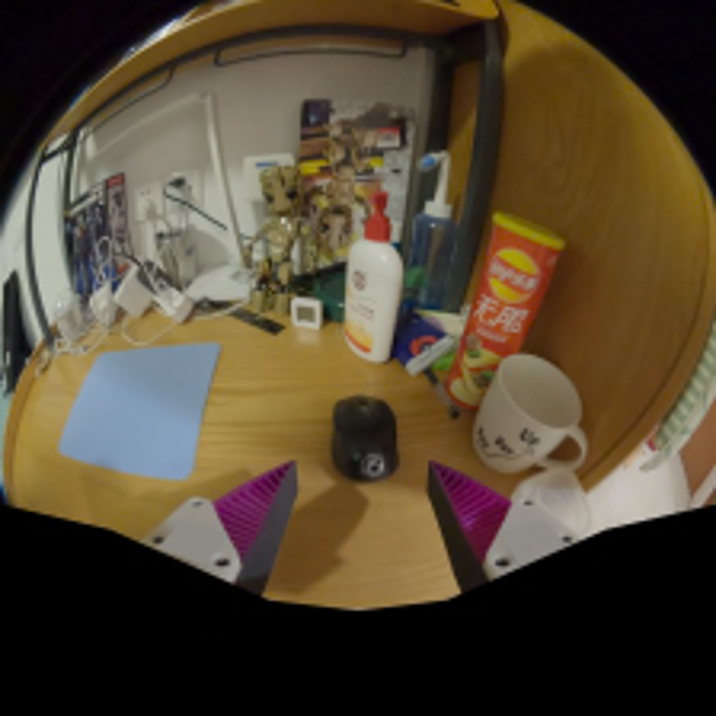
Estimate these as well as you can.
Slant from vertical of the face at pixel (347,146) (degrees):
1 degree
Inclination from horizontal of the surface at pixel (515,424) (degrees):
89 degrees
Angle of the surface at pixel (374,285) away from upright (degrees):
1 degree
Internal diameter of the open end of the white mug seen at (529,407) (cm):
8.7 centimeters
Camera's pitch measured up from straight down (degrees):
50 degrees
